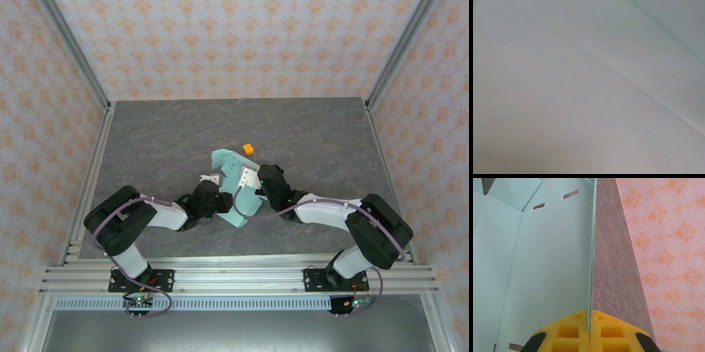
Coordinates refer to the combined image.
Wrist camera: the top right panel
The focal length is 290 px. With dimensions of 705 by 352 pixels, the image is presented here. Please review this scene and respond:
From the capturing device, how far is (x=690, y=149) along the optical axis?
0.469 feet

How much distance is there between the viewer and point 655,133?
0.433ft

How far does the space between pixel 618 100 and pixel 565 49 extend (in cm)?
3.1

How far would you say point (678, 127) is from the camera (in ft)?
0.465

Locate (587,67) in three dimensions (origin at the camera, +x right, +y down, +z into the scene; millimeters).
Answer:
(-1, -8, 120)

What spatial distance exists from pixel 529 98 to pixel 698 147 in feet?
0.302

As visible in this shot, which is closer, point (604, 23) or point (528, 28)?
point (528, 28)

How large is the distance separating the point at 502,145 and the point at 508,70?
0.026 meters

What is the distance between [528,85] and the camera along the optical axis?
0.339ft

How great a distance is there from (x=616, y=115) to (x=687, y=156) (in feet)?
0.152

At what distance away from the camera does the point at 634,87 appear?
0.436ft

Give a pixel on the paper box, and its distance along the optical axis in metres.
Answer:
(566, 101), 0.110 metres

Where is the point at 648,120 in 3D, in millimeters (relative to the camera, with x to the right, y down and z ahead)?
(27, 15, 132)

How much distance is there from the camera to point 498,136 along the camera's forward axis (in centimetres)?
9.2

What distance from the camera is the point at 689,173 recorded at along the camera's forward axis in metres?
0.138

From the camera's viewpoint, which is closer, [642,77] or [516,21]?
[516,21]

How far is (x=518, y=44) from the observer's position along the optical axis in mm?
106
